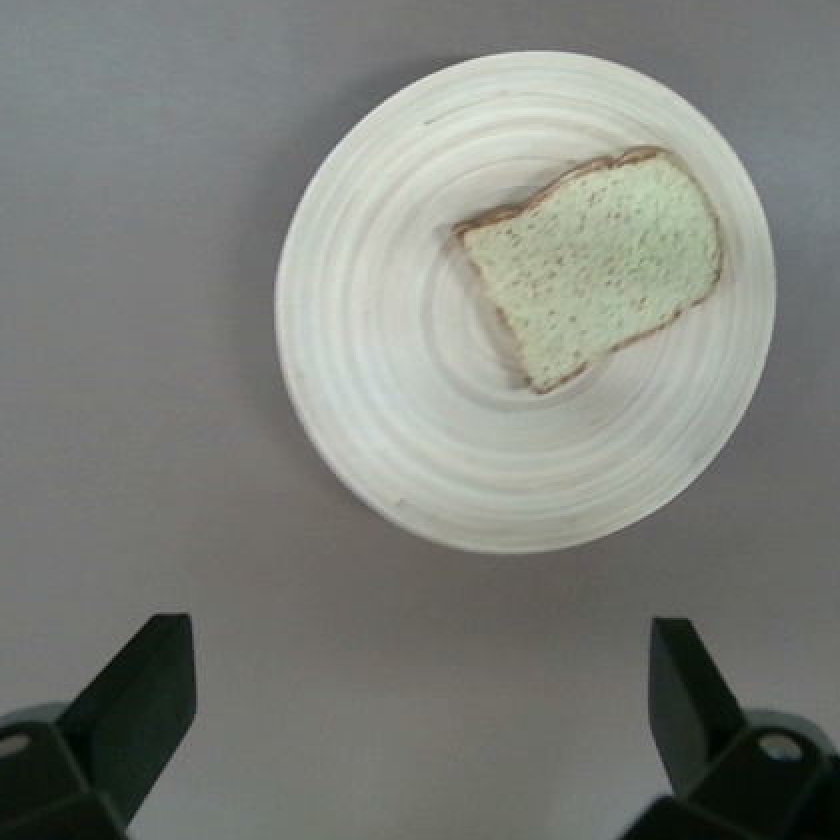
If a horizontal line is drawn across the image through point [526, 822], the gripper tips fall above it.
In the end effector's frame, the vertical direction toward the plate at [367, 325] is up.
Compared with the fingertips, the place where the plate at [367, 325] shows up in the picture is higher.
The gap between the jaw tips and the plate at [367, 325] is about 32cm.
